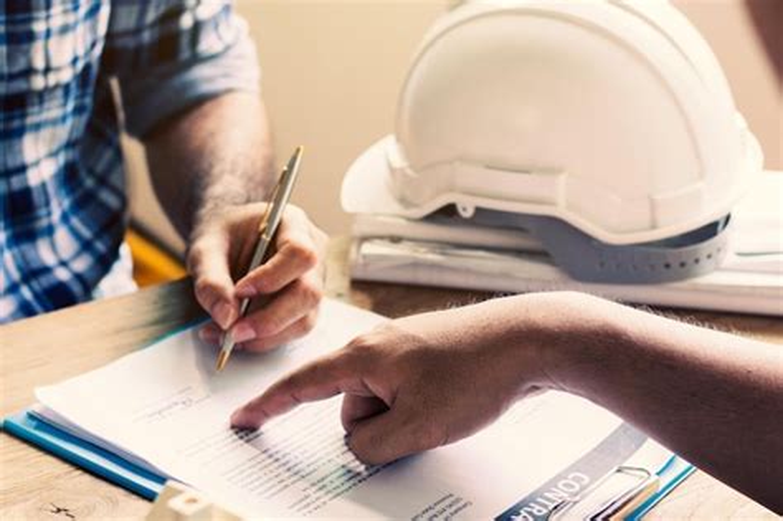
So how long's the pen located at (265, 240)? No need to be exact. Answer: 130 millimetres
